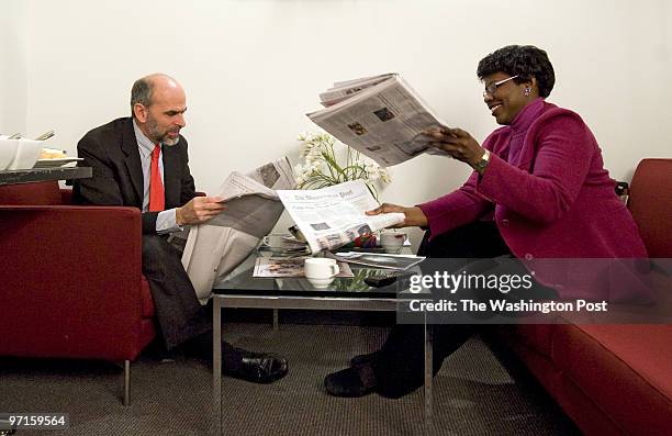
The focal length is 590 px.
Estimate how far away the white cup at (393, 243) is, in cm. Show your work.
Edges: (379, 240), (407, 240)
Real size ≈ 10.2 cm
Apparent size = 407 - 379 = 28 px
Depth = focal length × real size / apparent size = 590 × 10.2 / 28 = 214.9 cm
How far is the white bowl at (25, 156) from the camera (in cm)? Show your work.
Edges: (7, 169), (42, 142)
Real size ≈ 9.8 cm
Apparent size = √((42 - 7)² + (169 - 142)²) = 44 px
Depth = focal length × real size / apparent size = 590 × 9.8 / 44 = 131.4 cm
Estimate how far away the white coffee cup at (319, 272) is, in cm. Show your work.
Edges: (304, 272), (339, 272)
Real size ≈ 9.0 cm
Apparent size = 339 - 304 = 35 px
Depth = focal length × real size / apparent size = 590 × 9.0 / 35 = 151.7 cm
